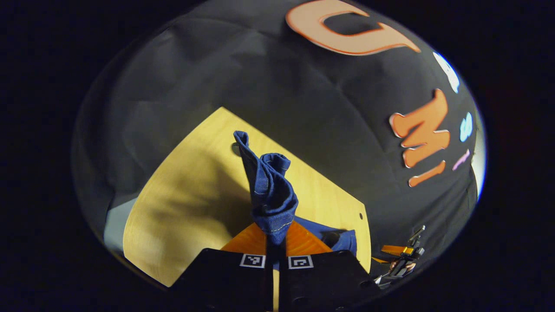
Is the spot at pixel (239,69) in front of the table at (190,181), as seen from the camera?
no
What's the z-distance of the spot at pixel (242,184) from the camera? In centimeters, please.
37
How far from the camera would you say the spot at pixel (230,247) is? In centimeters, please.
8
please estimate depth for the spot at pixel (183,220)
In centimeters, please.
21
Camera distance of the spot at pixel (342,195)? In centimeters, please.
66
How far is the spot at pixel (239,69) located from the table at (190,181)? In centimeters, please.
38
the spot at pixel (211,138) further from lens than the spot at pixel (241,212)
yes
